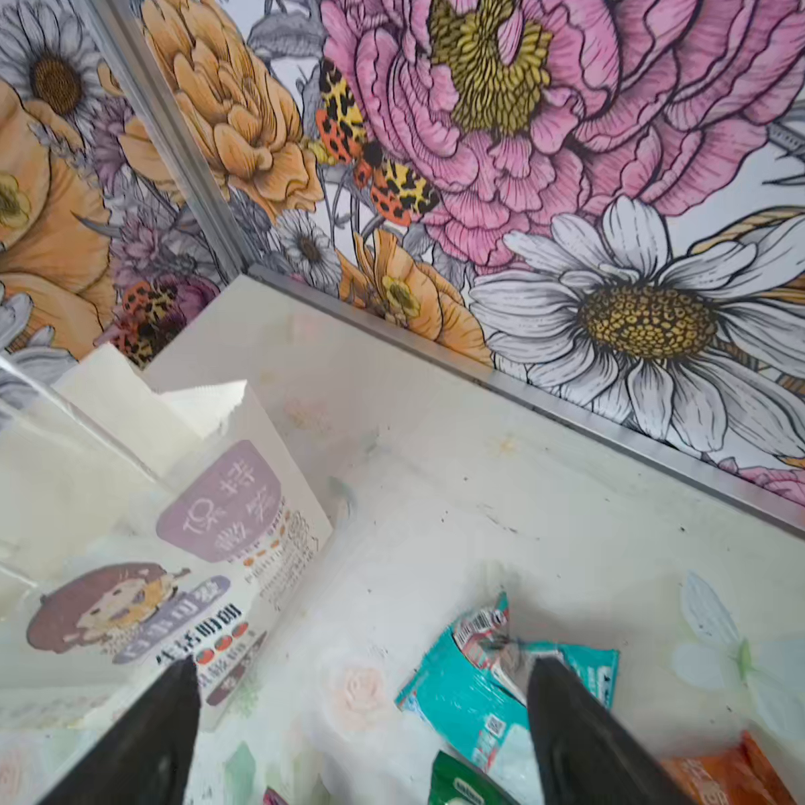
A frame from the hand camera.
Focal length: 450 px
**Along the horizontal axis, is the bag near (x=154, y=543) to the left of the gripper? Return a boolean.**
True

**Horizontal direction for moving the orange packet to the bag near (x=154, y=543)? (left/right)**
Left

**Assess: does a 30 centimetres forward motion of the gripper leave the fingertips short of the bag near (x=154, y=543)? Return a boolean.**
False

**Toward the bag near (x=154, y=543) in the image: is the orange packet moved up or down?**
Up

